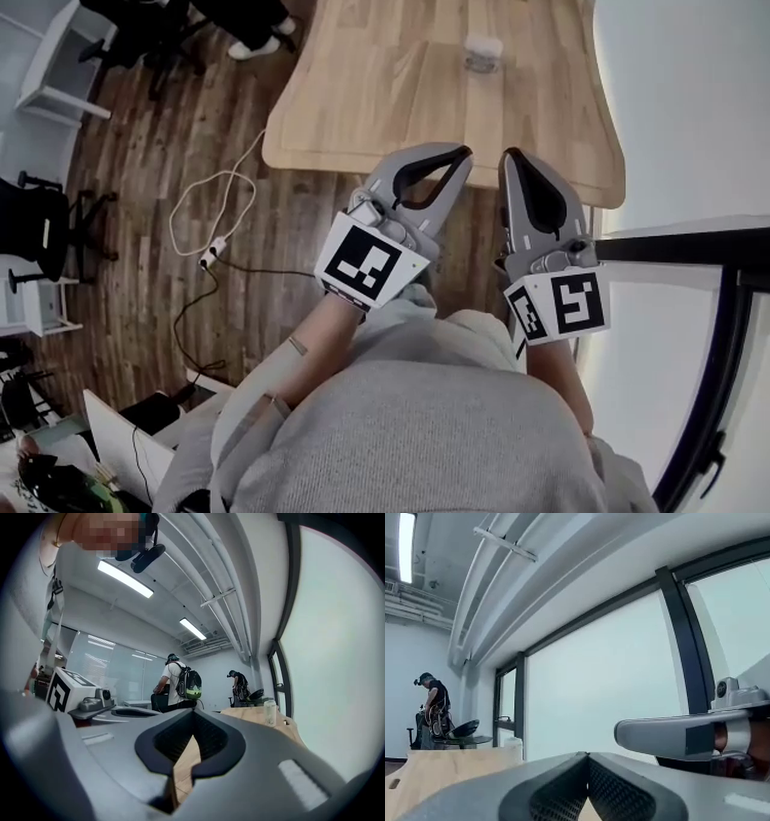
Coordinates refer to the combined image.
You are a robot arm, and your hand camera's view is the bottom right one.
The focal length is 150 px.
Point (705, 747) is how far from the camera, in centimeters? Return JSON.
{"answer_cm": 8}

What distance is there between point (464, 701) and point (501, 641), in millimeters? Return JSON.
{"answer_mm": 1721}

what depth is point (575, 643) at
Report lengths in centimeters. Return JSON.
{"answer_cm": 128}

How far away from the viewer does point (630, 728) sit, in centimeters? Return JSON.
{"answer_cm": 11}

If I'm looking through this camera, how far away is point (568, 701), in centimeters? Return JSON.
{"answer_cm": 120}

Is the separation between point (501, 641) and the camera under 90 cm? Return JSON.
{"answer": false}

